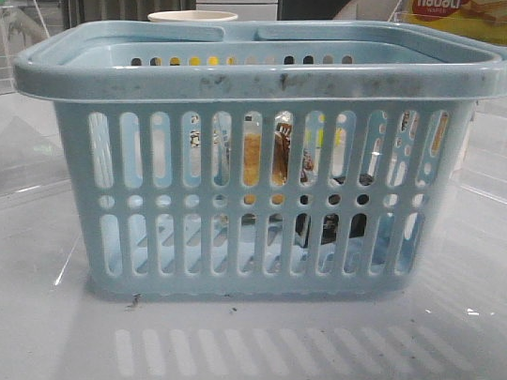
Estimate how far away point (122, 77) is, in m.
0.25
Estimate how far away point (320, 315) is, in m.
0.34
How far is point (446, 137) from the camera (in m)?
0.29
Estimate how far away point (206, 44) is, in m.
0.46
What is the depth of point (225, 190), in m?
0.31
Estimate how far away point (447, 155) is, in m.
0.30
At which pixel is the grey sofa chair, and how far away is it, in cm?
(381, 5), 162.5 cm
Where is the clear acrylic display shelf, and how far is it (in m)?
(473, 12), 0.584 m
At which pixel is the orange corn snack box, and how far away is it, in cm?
(437, 139), 29.4 cm
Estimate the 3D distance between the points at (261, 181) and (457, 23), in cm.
46.5
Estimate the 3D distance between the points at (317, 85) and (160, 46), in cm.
24.3
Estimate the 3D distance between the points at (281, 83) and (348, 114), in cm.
5.5
